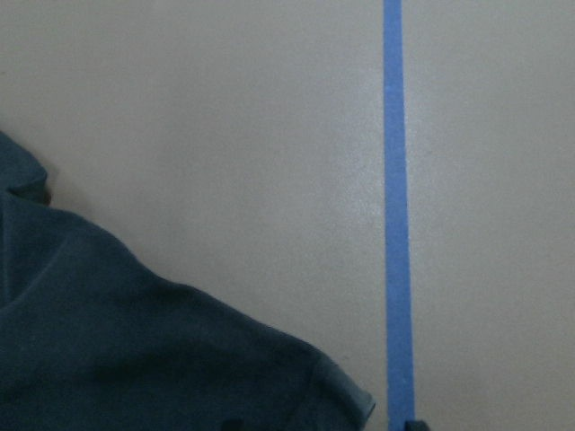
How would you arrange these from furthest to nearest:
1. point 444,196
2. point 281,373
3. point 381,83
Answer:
point 381,83, point 444,196, point 281,373

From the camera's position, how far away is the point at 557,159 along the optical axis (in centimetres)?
19.4

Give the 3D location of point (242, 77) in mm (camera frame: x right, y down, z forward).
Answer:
(-25, -73, 223)

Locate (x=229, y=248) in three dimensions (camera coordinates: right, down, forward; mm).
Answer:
(-26, 15, 183)

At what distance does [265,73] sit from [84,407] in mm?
176

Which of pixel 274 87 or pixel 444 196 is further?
pixel 274 87

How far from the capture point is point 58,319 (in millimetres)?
168

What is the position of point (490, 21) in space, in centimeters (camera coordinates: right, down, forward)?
(11.3, -10.8, 23.2)

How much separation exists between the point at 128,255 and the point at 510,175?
176mm

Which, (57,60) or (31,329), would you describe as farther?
(57,60)

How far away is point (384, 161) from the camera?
0.20 m

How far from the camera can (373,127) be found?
206 mm

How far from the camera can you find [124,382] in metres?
0.16

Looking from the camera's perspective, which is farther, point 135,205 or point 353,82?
point 353,82

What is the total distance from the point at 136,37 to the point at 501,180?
21.0cm

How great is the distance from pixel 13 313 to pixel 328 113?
6.52 inches

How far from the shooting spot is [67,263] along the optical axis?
175 millimetres

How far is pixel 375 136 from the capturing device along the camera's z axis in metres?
0.20

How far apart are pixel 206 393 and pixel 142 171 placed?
4.21 inches

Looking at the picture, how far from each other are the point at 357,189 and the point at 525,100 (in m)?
0.10

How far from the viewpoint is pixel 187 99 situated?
21.9cm

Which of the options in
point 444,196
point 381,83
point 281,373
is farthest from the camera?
point 381,83

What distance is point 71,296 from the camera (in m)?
0.17
